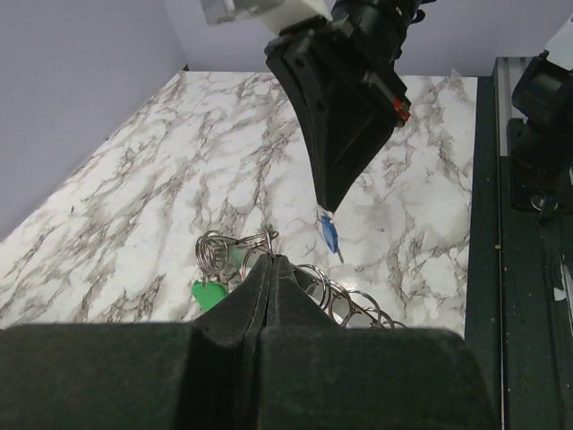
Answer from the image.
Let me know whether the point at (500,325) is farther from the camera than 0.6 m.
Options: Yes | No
No
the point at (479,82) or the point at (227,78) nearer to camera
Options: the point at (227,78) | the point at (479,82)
the point at (479,82)
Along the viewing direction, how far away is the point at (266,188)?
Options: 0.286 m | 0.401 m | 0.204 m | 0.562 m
0.562 m
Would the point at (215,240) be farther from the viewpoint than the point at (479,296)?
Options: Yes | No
No
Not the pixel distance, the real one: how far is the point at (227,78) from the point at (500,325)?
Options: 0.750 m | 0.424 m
0.750 m
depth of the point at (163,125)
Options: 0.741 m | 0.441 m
0.741 m
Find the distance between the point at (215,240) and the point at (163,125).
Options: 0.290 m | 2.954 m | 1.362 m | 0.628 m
0.628 m
